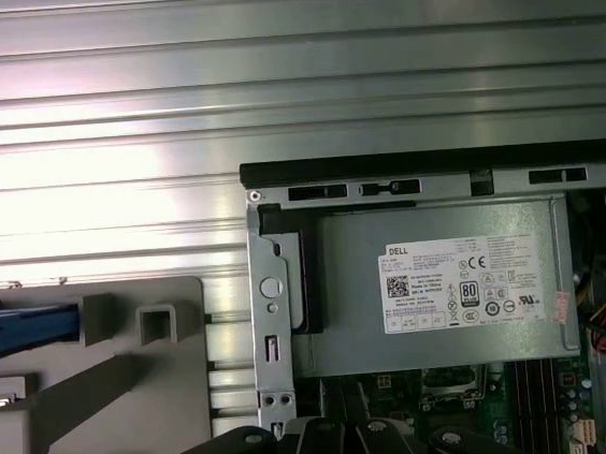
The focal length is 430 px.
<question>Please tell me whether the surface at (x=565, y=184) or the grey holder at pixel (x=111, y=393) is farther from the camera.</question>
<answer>grey holder at pixel (x=111, y=393)</answer>
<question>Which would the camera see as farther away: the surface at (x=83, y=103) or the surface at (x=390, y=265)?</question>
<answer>surface at (x=83, y=103)</answer>
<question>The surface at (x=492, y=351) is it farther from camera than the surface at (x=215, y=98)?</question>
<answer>Nope</answer>
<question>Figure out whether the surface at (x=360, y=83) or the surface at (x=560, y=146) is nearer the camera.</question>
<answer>surface at (x=560, y=146)</answer>
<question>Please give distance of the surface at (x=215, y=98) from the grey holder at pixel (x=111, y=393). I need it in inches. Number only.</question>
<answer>10.0</answer>
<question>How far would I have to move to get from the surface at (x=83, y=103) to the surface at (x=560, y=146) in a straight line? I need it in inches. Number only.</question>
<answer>14.5</answer>
